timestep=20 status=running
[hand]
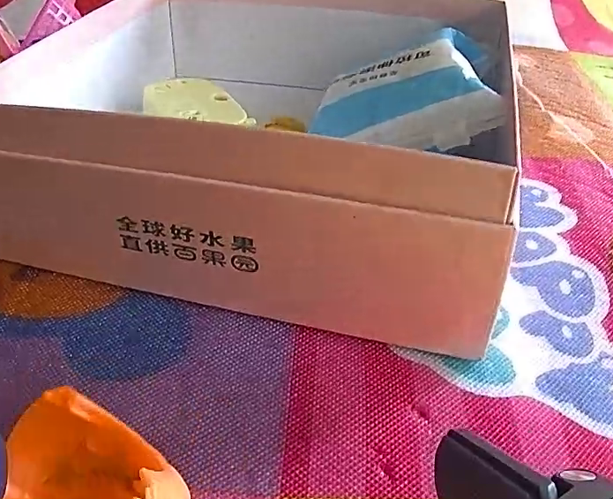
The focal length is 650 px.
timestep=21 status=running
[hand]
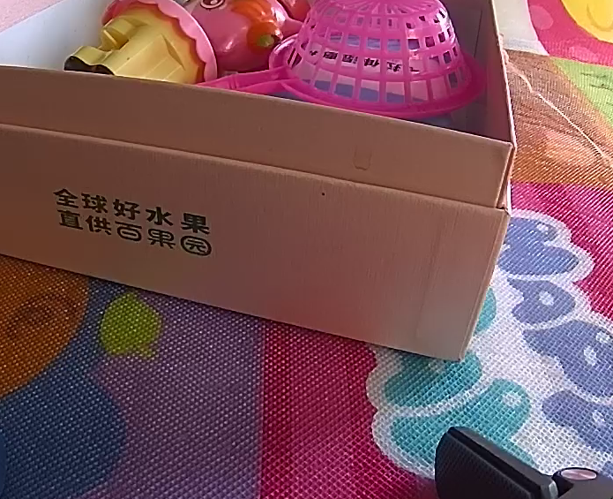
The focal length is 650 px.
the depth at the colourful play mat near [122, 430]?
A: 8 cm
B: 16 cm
B
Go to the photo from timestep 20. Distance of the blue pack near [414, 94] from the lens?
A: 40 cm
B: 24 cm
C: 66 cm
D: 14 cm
B
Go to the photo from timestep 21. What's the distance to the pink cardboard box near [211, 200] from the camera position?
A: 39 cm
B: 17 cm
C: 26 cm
B
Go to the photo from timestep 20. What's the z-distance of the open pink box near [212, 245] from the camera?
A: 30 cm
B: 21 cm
B
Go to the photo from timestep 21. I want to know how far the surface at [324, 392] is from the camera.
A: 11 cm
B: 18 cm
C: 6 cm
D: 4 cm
B
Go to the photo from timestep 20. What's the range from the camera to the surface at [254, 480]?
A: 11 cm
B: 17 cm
B
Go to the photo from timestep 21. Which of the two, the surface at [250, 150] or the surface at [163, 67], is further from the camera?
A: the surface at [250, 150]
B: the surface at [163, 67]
B
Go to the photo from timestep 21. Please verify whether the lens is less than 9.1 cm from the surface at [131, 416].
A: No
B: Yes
A
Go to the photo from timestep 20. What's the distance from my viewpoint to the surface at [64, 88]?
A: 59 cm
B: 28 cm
B
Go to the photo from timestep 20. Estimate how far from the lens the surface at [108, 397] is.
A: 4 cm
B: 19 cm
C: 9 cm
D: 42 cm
B
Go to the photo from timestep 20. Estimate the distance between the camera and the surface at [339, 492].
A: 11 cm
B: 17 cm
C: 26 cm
B
